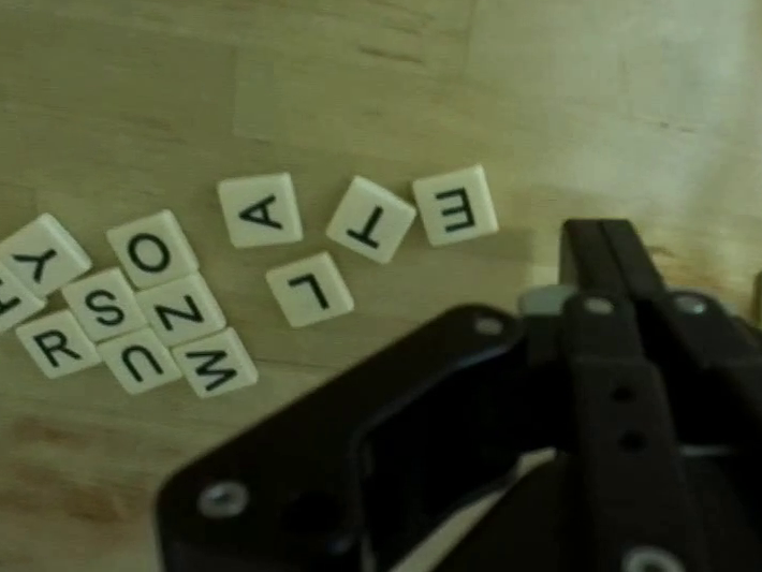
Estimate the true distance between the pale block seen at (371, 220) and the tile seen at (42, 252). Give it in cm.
8.8 cm
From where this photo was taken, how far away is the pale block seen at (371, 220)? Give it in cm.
20.5 cm
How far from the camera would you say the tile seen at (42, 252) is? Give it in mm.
209 mm
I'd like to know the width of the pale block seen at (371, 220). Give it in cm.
1.9 cm
